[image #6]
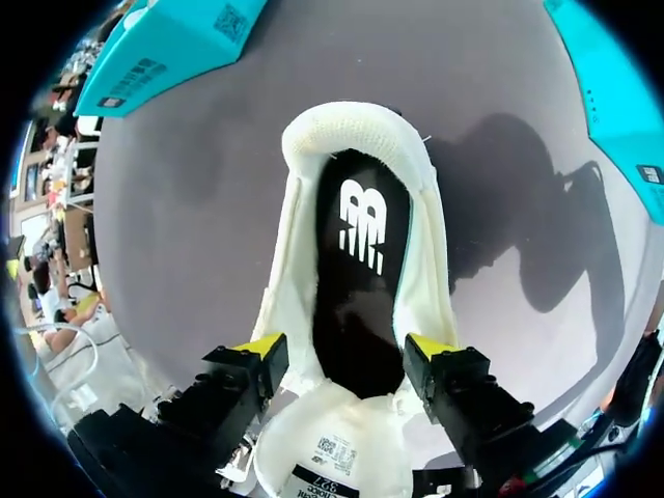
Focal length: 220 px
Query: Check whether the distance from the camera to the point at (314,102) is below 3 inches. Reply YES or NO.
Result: NO
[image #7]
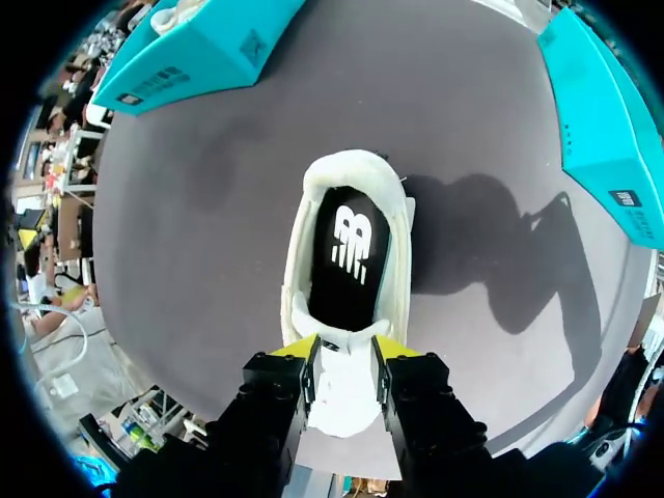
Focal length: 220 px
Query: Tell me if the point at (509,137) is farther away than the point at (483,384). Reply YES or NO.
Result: NO
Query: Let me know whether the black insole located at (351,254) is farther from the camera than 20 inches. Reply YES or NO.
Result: NO
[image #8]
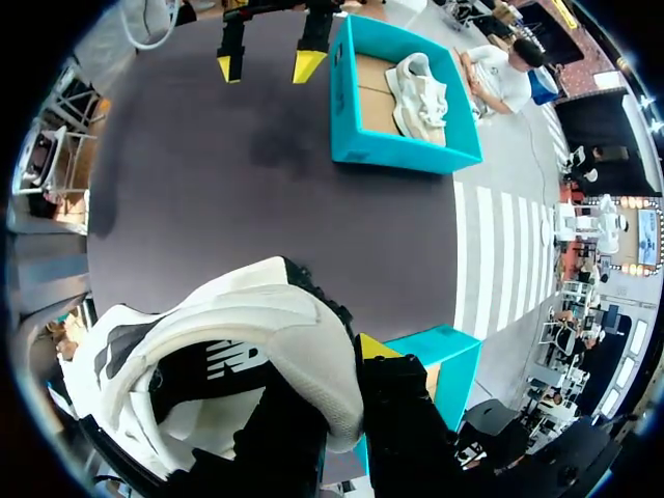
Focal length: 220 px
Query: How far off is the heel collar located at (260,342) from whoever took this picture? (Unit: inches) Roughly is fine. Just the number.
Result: 3
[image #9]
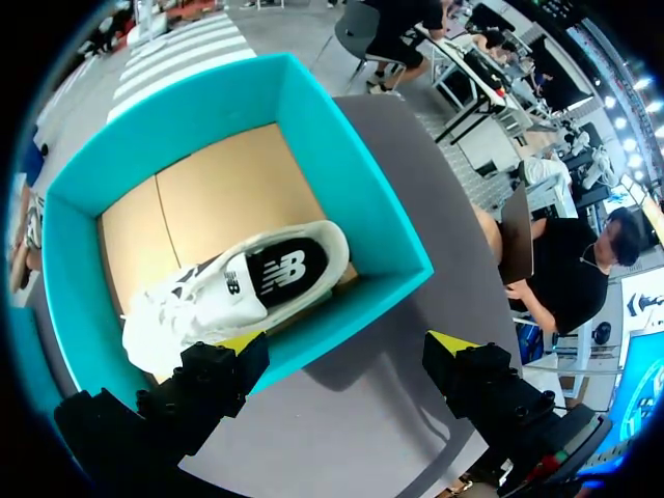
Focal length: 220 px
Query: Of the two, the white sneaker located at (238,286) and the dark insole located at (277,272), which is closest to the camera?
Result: white sneaker
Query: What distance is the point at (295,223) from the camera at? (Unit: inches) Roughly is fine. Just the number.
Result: 11
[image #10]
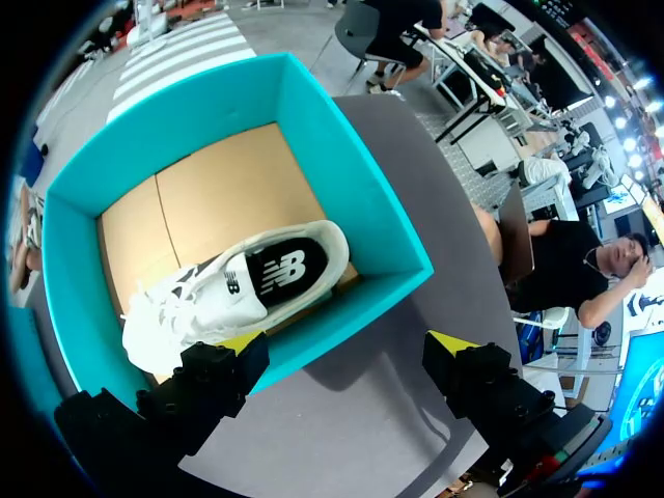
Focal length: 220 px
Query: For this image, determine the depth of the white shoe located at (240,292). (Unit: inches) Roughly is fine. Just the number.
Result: 6
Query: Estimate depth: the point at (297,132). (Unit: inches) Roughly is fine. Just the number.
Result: 10
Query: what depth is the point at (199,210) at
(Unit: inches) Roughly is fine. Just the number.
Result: 9
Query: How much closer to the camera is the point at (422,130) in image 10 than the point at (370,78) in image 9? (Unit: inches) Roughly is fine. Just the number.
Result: 40
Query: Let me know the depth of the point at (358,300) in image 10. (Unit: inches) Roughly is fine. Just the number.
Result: 8
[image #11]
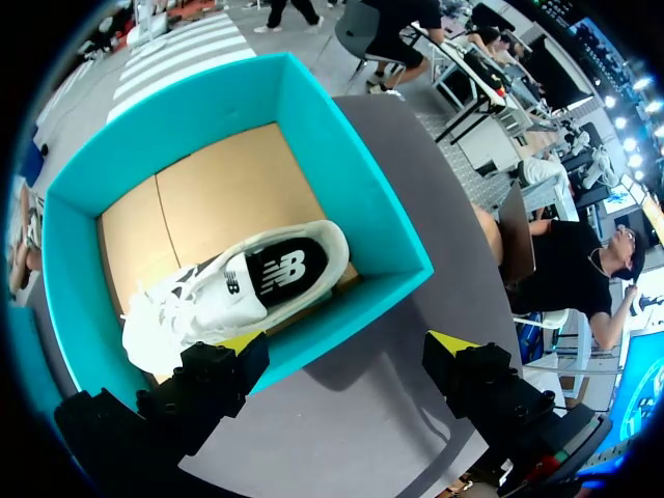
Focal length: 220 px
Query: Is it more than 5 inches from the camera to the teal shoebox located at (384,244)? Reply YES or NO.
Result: YES
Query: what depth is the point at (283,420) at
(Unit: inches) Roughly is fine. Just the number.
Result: 9
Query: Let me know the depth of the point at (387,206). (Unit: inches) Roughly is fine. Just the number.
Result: 7
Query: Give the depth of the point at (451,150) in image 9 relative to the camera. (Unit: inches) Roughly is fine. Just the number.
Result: 64
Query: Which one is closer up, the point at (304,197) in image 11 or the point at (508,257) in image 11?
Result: point at (304,197) in image 11
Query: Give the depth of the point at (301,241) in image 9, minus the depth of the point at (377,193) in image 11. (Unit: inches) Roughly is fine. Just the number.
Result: 2
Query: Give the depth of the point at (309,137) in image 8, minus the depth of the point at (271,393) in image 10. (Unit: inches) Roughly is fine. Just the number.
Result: 7
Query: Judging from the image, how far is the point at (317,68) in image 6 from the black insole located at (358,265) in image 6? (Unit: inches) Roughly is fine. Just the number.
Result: 7
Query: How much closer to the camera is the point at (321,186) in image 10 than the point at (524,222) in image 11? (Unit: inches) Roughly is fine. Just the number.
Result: 9
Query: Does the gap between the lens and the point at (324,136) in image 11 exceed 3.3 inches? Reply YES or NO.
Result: YES
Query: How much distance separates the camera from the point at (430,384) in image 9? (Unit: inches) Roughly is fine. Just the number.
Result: 12
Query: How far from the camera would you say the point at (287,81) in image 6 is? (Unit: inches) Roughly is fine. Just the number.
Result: 6
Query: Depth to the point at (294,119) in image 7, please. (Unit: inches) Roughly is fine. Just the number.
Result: 8
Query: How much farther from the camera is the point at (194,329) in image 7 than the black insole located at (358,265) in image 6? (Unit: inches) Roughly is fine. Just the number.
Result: 5
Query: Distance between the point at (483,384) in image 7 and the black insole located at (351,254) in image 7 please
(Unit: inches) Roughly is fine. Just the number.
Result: 10
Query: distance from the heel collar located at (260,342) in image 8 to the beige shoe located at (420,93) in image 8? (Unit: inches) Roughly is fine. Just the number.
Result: 21
